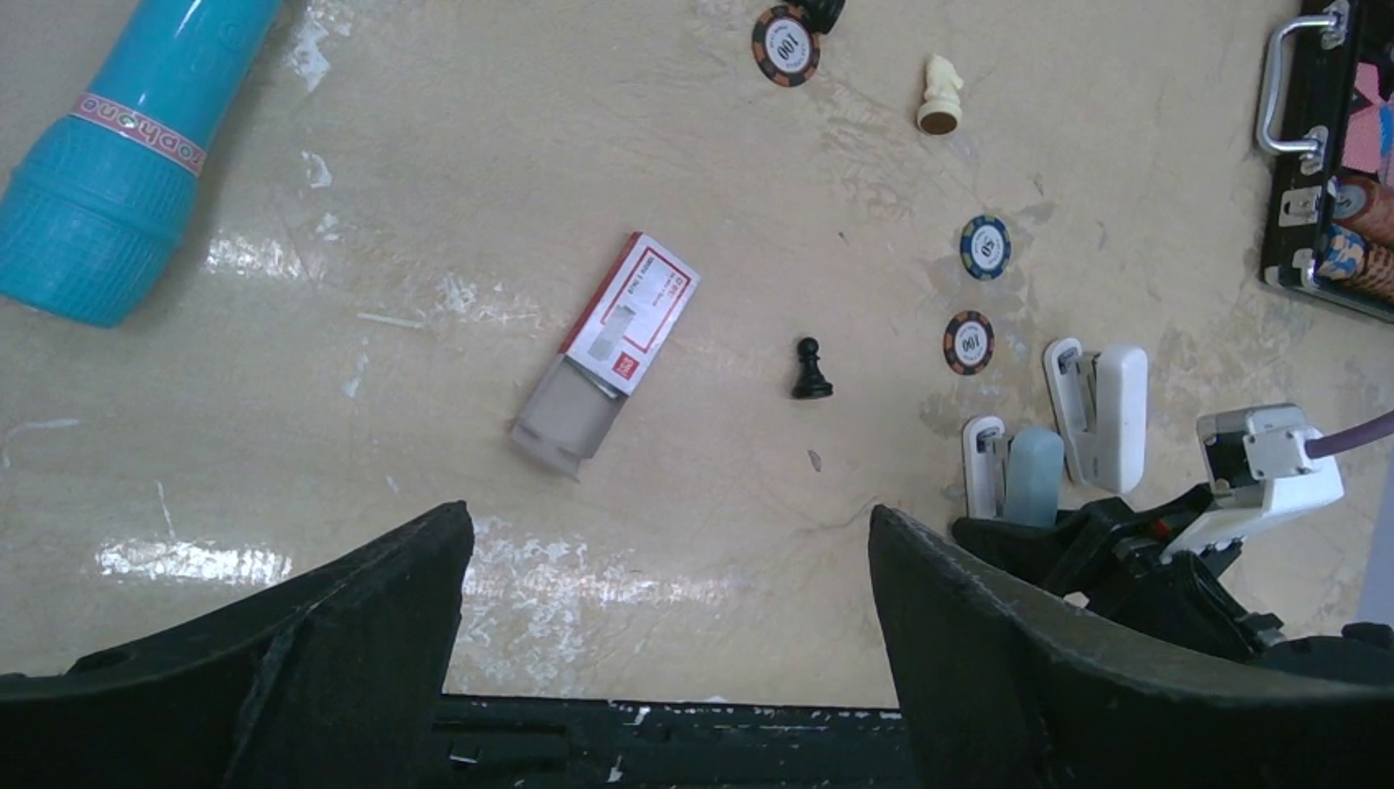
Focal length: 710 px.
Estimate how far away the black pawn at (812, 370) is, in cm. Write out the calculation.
Physical size ≈ 3.3 cm
Endpoints: (812, 337), (812, 398)
Apparent size = 398 - 337 = 61 px
Depth = focal length × physical size / apparent size = 710 × 3.3 / 61 = 38.4 cm
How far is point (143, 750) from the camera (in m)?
0.060
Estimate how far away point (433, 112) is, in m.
0.297
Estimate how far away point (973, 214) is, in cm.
43.0
